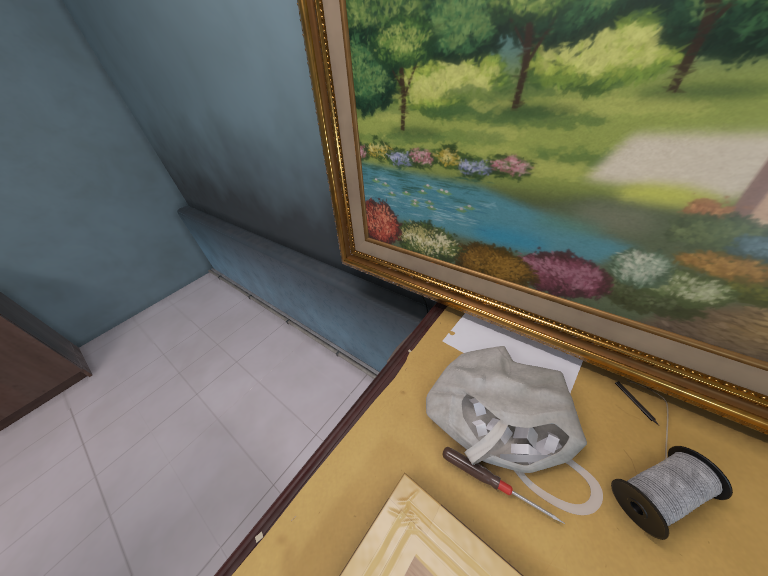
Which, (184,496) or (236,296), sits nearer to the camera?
(184,496)

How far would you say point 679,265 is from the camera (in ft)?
1.502

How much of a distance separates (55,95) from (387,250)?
7.219 ft

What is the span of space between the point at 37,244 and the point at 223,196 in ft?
3.805

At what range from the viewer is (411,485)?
1.599 feet

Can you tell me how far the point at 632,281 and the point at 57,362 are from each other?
2647mm

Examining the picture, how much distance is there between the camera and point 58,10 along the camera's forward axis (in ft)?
4.811

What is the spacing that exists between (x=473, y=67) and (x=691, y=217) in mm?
428

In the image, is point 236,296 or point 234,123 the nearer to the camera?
point 234,123

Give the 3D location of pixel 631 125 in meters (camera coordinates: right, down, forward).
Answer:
(0.369, -0.242, 0.411)

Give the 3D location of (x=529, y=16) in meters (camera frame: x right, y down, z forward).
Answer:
(0.221, -0.412, 0.418)

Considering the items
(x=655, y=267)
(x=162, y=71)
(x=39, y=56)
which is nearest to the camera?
(x=655, y=267)

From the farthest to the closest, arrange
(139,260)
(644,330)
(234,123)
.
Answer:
(139,260), (234,123), (644,330)

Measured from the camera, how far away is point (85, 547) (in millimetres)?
1113

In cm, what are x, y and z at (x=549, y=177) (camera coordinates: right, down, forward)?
(30.4, -20.3, 50.7)

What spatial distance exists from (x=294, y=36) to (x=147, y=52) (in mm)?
1043

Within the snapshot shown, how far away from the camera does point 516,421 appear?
496mm

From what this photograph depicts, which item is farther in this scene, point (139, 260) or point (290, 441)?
point (139, 260)

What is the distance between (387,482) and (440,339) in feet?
1.162

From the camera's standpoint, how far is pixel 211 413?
1.485 meters

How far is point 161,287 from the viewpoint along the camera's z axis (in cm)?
226.7

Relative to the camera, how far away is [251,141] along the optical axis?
45.89 inches

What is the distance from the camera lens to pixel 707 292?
45.3 centimetres
